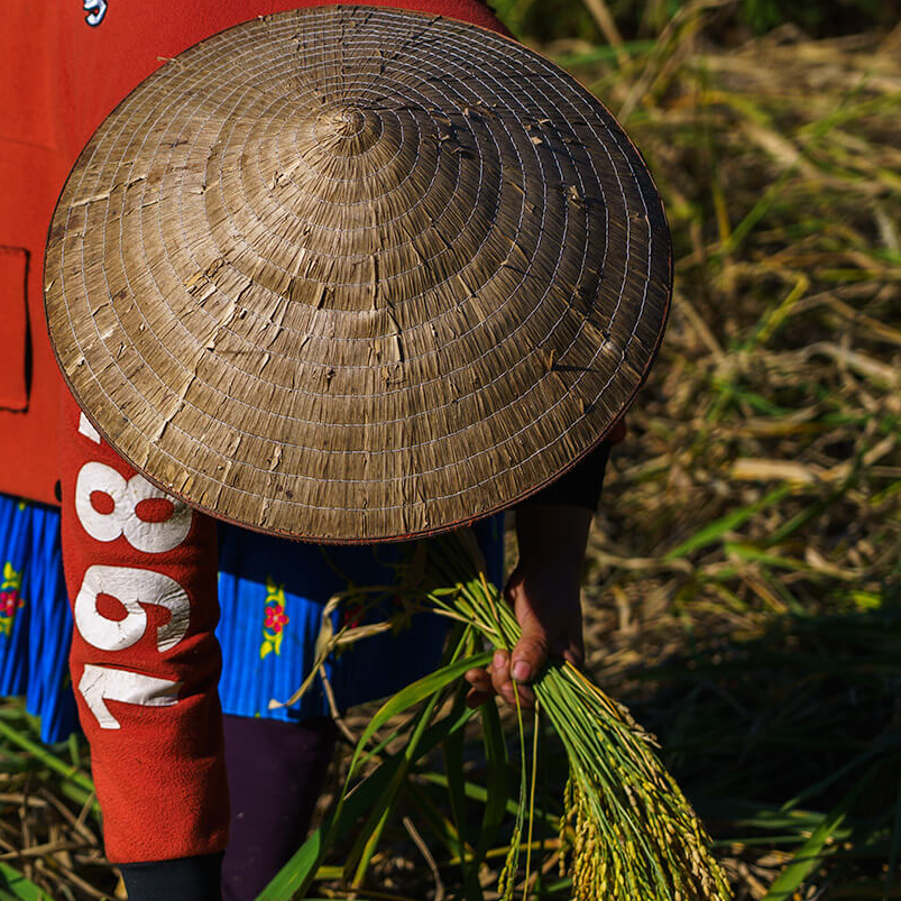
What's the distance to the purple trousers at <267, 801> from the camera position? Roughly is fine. 67 inches.
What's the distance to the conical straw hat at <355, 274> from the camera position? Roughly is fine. 51 inches.
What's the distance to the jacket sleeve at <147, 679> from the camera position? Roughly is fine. 55 inches.
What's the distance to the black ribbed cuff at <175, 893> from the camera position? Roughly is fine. 56 inches.
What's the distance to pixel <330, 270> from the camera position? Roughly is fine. 51 inches.
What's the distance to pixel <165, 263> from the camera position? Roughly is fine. 52 inches.
